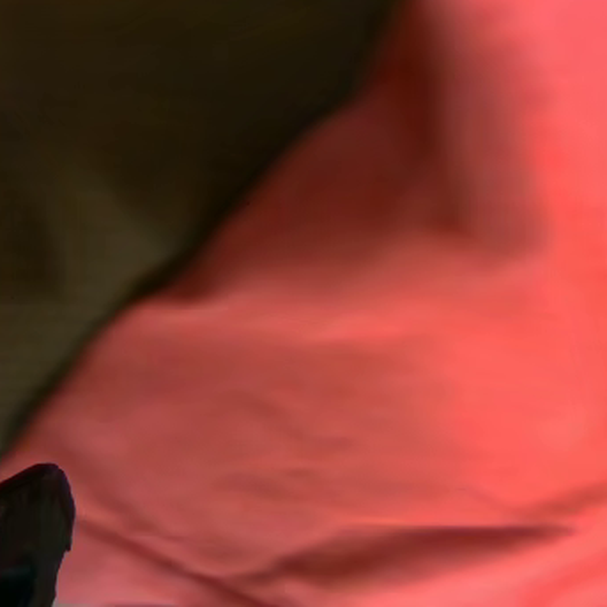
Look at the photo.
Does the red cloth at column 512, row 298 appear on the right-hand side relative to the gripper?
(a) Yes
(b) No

a

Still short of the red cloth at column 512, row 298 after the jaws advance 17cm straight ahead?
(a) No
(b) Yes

a

